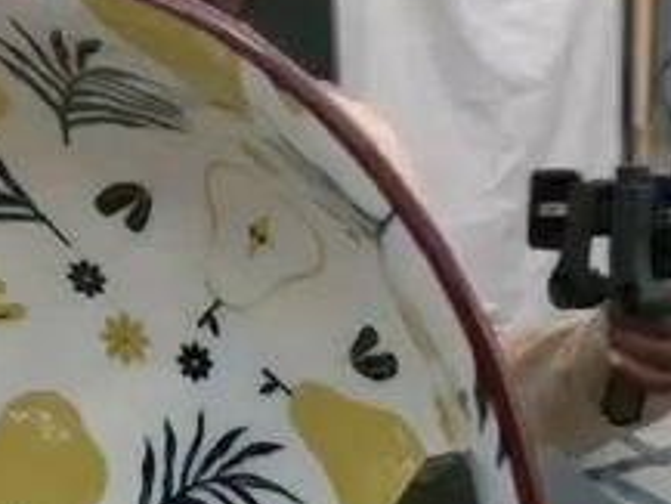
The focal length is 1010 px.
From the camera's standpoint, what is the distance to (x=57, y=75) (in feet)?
0.426

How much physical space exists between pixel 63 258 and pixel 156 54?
0.041 meters

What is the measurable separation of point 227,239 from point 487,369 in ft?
0.209

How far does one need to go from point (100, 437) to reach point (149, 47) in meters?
0.066

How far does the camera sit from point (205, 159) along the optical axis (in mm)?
134

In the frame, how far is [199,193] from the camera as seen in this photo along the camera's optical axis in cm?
13.8

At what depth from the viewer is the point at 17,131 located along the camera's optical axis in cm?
13.7

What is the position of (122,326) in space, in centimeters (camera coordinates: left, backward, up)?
(3.2, -15.2, -1.1)

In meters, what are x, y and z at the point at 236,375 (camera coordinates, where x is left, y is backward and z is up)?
(0.015, -0.148, -0.019)

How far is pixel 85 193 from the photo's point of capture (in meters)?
0.142

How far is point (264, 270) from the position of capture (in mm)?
140

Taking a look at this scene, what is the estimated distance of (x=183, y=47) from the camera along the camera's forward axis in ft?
0.382

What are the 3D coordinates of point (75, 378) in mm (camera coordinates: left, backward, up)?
(40, -156, -20)

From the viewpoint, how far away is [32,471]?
0.157m

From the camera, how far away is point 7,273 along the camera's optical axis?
15.0 cm
